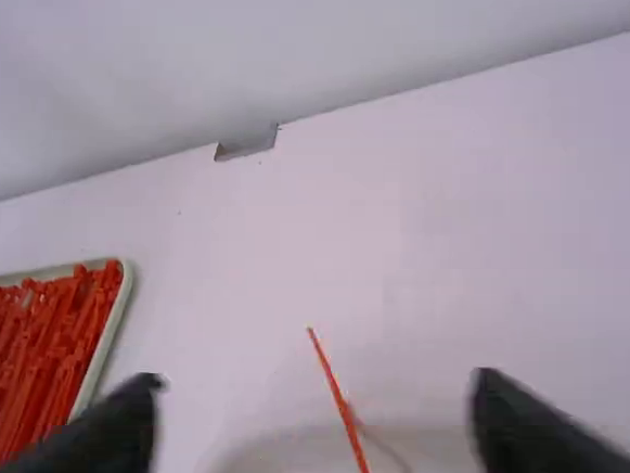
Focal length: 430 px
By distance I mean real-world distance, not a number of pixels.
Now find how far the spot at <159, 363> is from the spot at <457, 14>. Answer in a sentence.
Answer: A string stretched from the spot at <457, 14> to the spot at <159, 363> would measure 33.7 centimeters.
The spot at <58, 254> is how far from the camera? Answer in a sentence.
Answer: The z-distance from the camera to the spot at <58, 254> is 41.4 centimeters.
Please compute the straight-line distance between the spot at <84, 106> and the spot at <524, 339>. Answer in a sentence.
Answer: The distance separating the spot at <84, 106> and the spot at <524, 339> is roughly 44.1 centimeters.
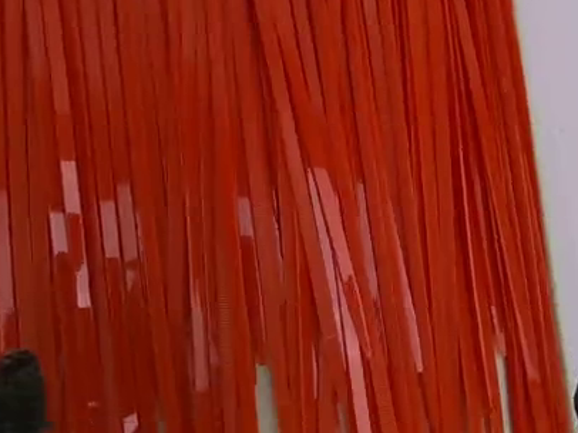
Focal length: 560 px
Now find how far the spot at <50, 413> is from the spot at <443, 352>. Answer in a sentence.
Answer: A string stretched from the spot at <443, 352> to the spot at <50, 413> would measure 15.1 centimeters.
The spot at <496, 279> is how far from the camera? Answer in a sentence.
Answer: The z-distance from the camera to the spot at <496, 279> is 23.9 centimeters.
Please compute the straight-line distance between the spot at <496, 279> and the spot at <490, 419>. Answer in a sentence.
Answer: The distance separating the spot at <496, 279> and the spot at <490, 419> is roughly 5.7 centimeters.
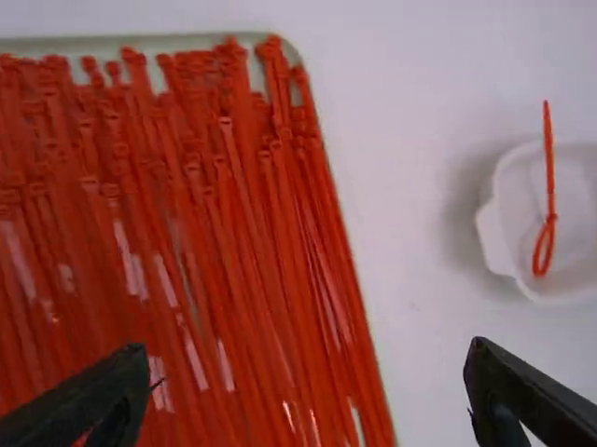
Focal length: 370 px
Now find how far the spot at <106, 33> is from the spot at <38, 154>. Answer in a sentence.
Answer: A string stretched from the spot at <38, 154> to the spot at <106, 33> would measure 9.9 centimeters.
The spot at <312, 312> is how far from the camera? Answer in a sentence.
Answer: The z-distance from the camera to the spot at <312, 312> is 26.7 centimeters.
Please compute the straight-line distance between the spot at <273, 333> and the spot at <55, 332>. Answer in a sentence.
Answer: The distance separating the spot at <273, 333> and the spot at <55, 332> is roughly 13.4 centimeters.
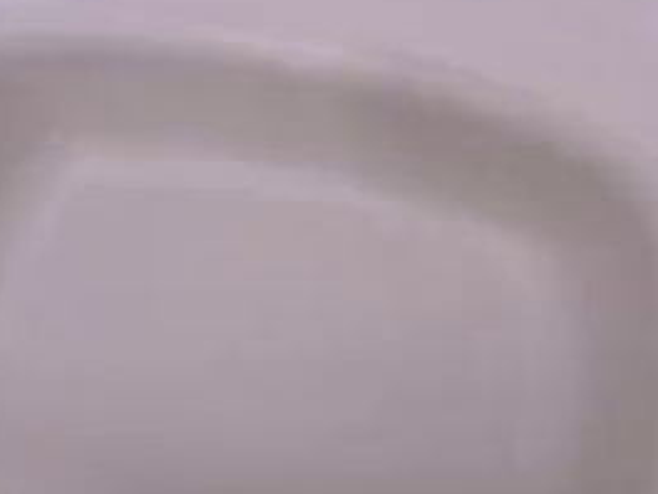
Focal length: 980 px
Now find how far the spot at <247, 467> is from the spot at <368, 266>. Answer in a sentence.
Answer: A string stretched from the spot at <368, 266> to the spot at <247, 467> would measure 5.9 centimeters.
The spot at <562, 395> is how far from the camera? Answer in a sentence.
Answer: The z-distance from the camera to the spot at <562, 395> is 23.5 centimeters.
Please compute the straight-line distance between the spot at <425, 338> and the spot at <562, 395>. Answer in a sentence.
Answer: The distance separating the spot at <425, 338> and the spot at <562, 395> is roughly 3.7 centimeters.
